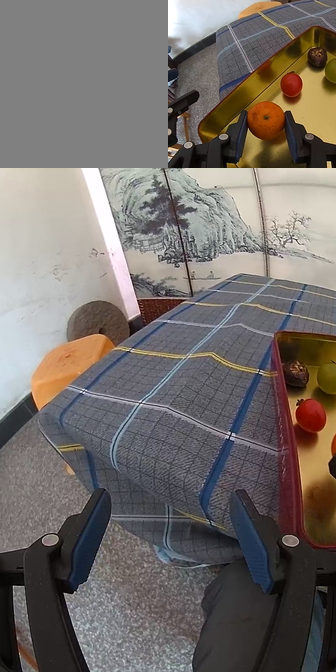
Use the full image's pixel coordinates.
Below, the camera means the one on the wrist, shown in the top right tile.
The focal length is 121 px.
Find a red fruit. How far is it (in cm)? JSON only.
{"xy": [291, 84], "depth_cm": 14.8}
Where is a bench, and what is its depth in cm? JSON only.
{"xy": [266, 38], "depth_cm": 24.2}
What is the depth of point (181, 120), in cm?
90.7
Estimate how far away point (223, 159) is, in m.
0.059
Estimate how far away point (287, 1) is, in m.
1.265
